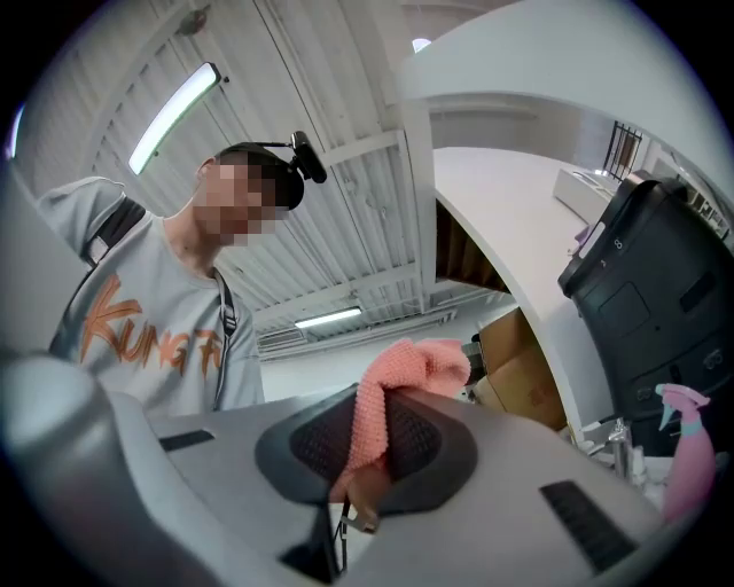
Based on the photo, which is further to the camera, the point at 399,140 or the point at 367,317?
the point at 367,317

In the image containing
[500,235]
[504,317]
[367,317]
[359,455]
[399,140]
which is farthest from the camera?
[367,317]

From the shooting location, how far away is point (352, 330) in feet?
12.66

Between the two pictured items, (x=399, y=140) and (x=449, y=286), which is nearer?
(x=399, y=140)

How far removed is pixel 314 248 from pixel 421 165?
147.3 cm

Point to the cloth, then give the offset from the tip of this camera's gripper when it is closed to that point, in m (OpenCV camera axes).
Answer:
(407, 373), offset (0.030, -0.006, -0.004)

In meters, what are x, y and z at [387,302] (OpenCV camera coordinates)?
(0.305, 0.077, 3.212)

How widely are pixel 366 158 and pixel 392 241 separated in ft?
3.35

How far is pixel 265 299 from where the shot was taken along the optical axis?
2.72m

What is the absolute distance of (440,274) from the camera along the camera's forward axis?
246.6 centimetres

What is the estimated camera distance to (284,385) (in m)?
3.65

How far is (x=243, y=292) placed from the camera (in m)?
2.49

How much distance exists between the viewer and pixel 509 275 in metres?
0.76

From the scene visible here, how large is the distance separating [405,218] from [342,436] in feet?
6.81

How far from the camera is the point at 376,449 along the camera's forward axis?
0.281ft

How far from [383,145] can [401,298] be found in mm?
2448

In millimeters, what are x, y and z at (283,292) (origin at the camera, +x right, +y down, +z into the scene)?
(-1419, -83, 2645)

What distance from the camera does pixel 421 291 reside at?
8.696 ft
